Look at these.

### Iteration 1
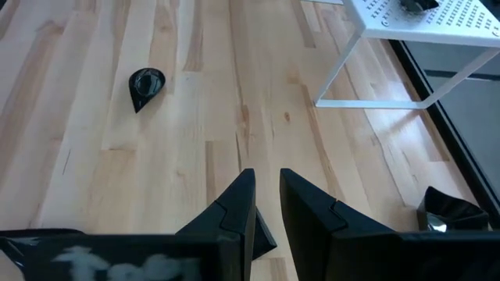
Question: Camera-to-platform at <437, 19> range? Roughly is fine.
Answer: 33 centimeters


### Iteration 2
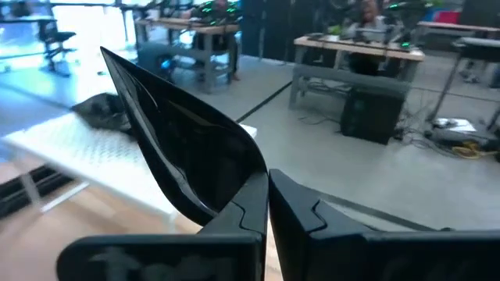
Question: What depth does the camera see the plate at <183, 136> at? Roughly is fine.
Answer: 12 centimeters

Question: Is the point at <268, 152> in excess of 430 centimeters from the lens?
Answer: Nope


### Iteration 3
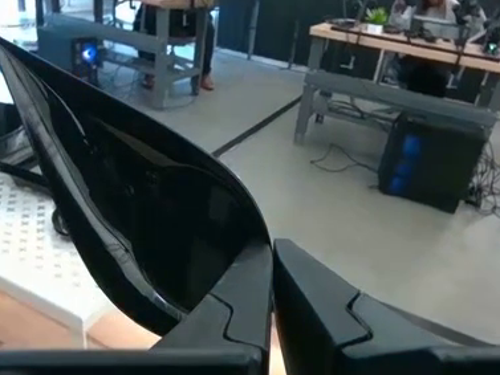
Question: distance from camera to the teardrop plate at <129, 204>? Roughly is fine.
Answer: 12 centimeters

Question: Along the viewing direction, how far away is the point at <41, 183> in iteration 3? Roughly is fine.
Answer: 36 centimeters

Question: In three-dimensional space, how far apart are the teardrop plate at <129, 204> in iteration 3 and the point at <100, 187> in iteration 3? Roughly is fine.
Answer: 1 centimeter


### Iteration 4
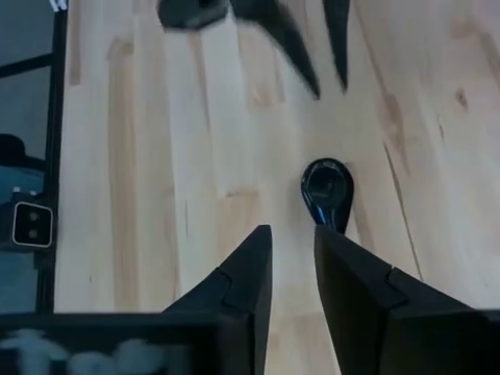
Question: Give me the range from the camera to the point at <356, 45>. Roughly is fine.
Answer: 36 centimeters

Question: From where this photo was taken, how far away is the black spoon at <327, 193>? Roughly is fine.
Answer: 32 centimeters

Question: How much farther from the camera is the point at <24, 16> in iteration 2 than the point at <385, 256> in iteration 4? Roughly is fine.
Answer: 327 centimeters

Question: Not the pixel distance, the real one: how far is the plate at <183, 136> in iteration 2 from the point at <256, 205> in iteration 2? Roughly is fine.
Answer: 6 centimeters

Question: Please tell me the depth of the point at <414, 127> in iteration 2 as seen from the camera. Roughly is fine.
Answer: 279 centimeters

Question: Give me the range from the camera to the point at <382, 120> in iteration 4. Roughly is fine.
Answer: 33 centimeters

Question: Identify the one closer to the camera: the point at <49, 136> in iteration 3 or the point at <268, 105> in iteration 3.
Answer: The point at <49, 136> in iteration 3

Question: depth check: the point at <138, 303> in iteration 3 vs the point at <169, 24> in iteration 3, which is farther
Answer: The point at <169, 24> in iteration 3

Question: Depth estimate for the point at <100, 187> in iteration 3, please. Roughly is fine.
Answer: 12 centimeters

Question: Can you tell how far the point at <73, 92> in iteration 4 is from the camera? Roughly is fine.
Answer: 43 centimeters

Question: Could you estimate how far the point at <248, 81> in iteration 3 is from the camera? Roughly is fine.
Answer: 453 centimeters

